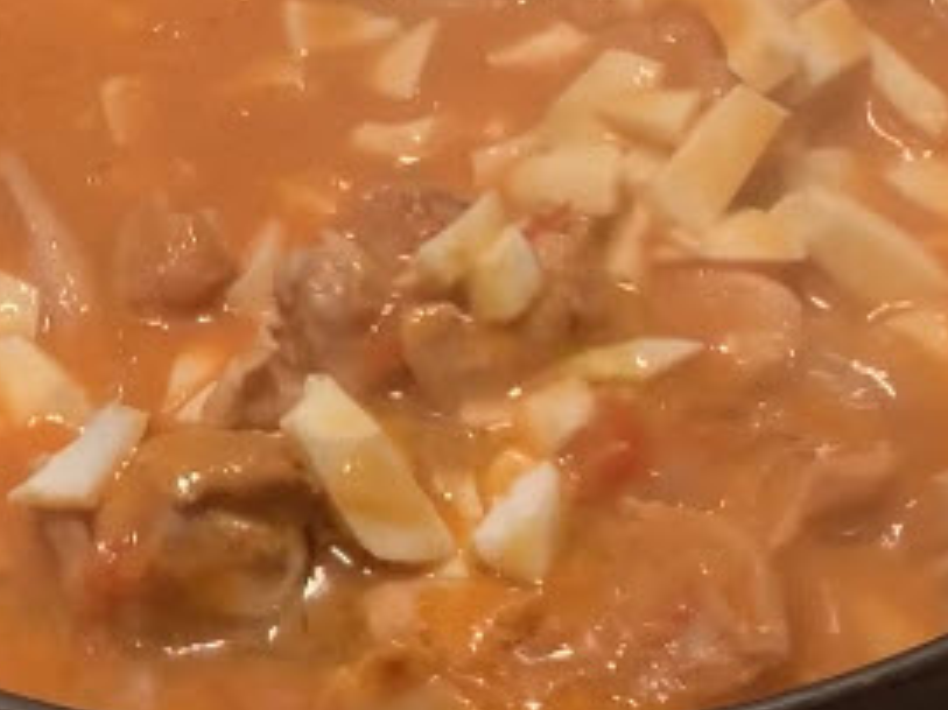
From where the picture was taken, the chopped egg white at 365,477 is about 49.2 centimeters away.
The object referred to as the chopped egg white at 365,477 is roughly 2.9 centimeters long.
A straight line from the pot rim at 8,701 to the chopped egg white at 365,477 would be 9.4 centimeters long.
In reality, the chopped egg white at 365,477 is 1.2 centimeters wide.
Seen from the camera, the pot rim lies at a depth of 41.0 centimeters.
